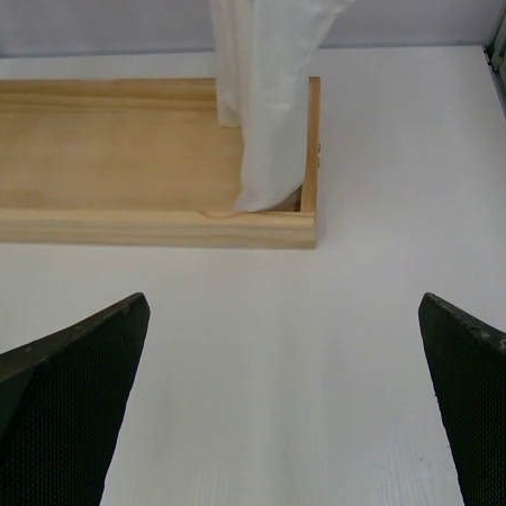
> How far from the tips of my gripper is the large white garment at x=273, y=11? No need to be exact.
20 cm.
